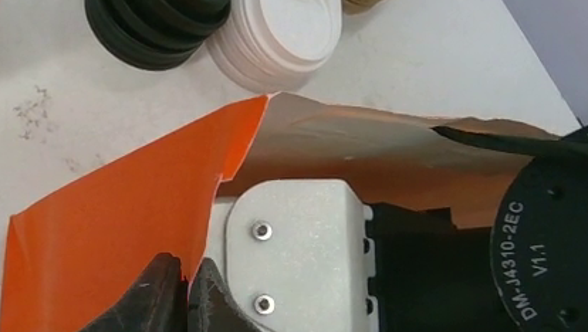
From this vantage point, how far off is the spot at [577, 216]? I need it in centimetres. approx. 13.6 cm
Which is closer: the spot at [148, 139], the spot at [262, 318]? the spot at [262, 318]
Could you estimate how far the spot at [114, 70] is from the camera? I need it in centimetres. approx. 41.9 cm
Estimate the camera's range to the spot at [290, 275]. I need it in centimetres. approx. 16.6 cm
When you look at this photo, can you tell me which of the two, the spot at [3, 277] or the spot at [432, 111], is positioned farther away from the camera that took it? the spot at [432, 111]
Next, the distance between the spot at [114, 70] and the spot at [262, 318]. I need it in centimetres. approx. 30.1 cm
